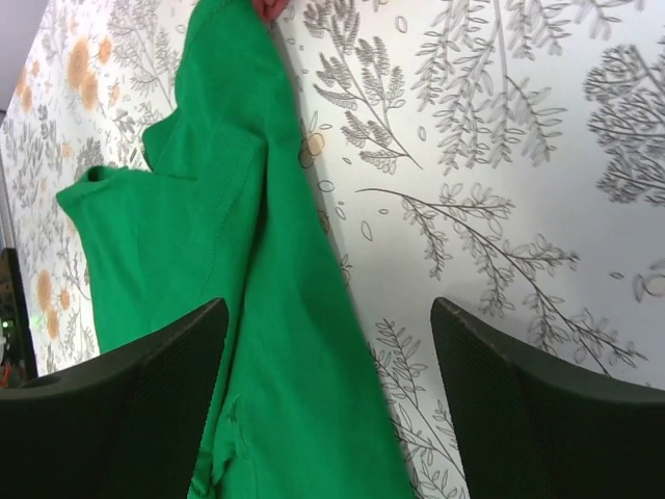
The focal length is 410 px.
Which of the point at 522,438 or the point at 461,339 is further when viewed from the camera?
the point at 461,339

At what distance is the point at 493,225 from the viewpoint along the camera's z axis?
0.463 ft

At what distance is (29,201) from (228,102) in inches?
14.57

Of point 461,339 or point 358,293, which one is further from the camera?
point 358,293

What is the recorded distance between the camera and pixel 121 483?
0.248 ft

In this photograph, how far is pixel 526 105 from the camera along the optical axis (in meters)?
0.135

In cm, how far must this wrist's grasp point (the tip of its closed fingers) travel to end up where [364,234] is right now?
4.0

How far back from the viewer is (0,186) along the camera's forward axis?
507mm

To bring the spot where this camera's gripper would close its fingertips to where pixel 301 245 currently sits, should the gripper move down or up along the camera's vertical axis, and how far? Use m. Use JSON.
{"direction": "up", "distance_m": 0.023}

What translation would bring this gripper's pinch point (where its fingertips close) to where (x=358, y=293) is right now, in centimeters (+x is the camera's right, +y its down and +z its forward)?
(1.3, -0.2, 2.6)

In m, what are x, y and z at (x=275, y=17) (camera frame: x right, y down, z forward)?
(-0.029, -0.122, 0.208)

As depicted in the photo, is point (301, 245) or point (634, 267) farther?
point (301, 245)

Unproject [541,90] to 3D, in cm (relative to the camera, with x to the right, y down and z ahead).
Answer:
(6.8, -5.3, 13.2)

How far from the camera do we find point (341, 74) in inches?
7.17

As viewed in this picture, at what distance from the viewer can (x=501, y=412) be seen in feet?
0.287

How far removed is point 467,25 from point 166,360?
0.149 m

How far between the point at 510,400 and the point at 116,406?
0.076m

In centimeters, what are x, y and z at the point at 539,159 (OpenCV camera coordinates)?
(6.7, -3.1, 13.2)

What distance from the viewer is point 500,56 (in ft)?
0.460

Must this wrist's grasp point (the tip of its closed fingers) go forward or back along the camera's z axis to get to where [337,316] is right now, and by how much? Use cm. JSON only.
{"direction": "forward", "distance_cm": 2.3}

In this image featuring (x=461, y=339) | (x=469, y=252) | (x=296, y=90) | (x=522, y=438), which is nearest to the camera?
(x=522, y=438)

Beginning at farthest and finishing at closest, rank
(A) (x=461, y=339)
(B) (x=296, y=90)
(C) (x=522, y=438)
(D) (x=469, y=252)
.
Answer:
1. (B) (x=296, y=90)
2. (D) (x=469, y=252)
3. (A) (x=461, y=339)
4. (C) (x=522, y=438)

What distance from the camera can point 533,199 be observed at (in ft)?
0.437

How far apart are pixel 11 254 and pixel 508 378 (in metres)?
0.571

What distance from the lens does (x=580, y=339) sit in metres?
0.125

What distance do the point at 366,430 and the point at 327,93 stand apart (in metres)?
0.148

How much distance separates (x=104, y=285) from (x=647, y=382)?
0.318 m
